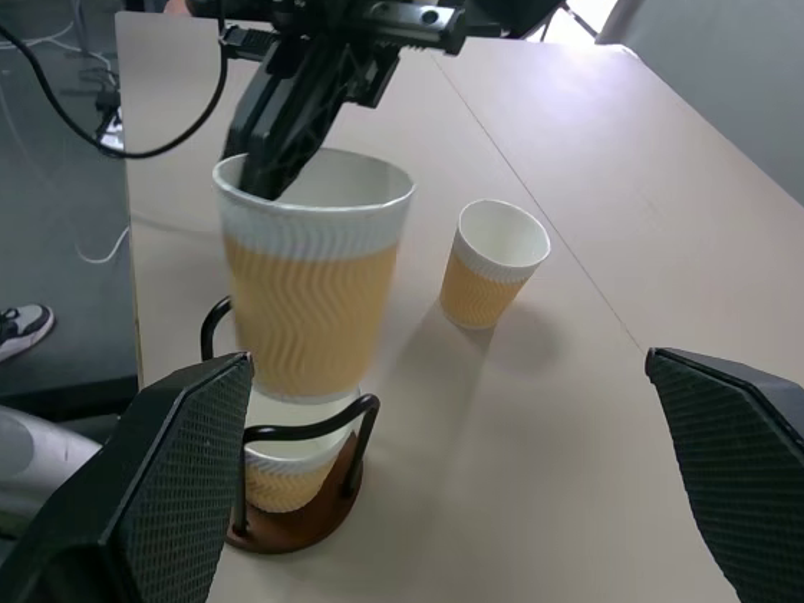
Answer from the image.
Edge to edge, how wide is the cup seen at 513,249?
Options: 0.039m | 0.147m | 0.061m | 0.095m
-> 0.061m
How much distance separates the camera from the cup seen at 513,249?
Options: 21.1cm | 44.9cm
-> 44.9cm
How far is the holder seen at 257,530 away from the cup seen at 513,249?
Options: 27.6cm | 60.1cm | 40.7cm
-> 27.6cm
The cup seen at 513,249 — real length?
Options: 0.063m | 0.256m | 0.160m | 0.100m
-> 0.100m
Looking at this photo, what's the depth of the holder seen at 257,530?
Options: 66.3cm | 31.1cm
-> 31.1cm
